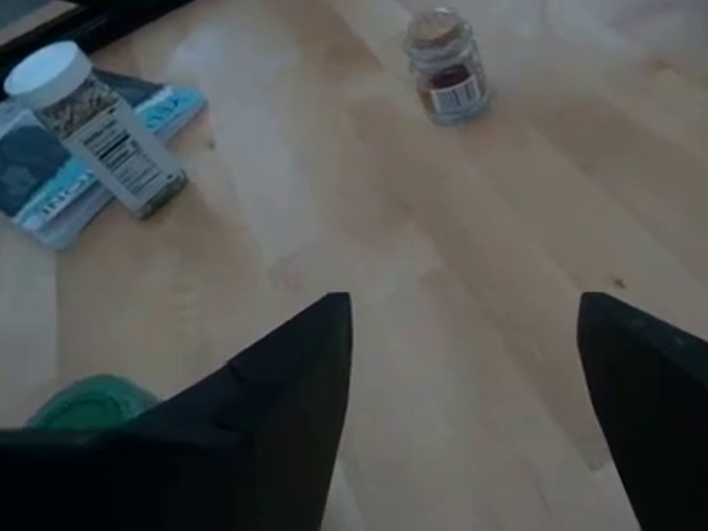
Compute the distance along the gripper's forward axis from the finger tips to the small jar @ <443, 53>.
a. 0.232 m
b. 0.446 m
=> a
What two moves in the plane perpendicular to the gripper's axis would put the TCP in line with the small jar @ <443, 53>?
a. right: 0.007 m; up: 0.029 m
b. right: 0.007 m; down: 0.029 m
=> a
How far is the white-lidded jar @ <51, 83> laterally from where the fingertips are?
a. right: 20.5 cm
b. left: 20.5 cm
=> b
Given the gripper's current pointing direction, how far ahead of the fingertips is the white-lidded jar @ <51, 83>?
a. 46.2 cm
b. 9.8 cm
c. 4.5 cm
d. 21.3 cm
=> d
